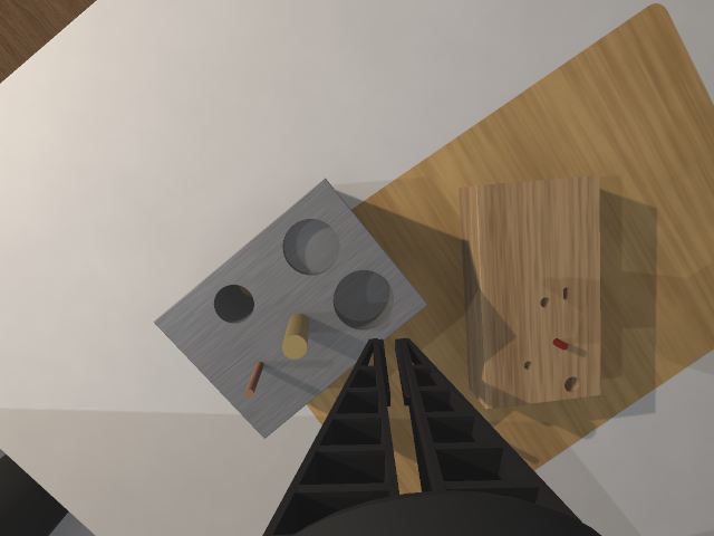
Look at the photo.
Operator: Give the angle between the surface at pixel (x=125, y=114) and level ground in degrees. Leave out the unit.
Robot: 0
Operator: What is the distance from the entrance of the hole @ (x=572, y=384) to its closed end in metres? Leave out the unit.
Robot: 0.01
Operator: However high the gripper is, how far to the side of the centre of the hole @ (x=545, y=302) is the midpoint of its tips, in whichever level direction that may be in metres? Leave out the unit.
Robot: 0.12
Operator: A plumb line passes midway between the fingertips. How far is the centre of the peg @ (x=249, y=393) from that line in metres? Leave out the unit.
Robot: 0.07
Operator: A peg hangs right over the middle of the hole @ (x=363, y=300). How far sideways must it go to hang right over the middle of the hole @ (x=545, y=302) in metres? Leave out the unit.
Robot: 0.13
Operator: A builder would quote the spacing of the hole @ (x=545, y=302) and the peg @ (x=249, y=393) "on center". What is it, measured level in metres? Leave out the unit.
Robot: 0.18
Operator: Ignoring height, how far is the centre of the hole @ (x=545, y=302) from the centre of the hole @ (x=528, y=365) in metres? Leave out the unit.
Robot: 0.04
